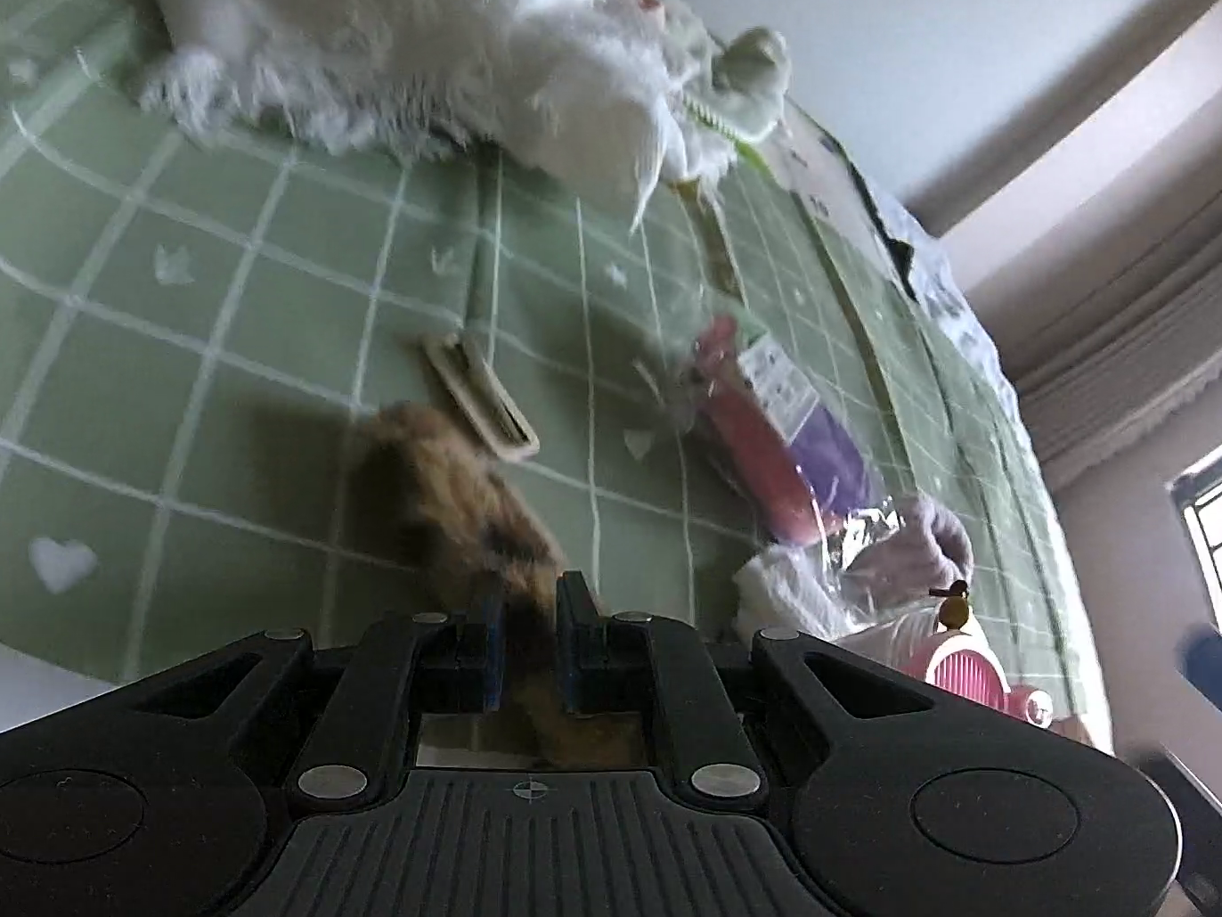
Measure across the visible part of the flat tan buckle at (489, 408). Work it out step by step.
Actual size ≈ 5.3 cm
Opposite edges: (440, 336), (524, 459)
Apparent size = √((524 − 440)² + (459 − 336)²) = 149 px
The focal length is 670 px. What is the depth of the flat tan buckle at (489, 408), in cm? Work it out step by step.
Distance = focal length × actual size / apparent size = 670 × 5.3 / 149 = 23.8 cm
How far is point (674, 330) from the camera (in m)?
0.330
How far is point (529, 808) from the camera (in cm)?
5.8
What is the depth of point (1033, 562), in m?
0.594
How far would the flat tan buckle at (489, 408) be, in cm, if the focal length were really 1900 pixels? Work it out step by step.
Distance = focal length × actual size / apparent size = 1900 × 5.3 / 149 = 67.6 cm
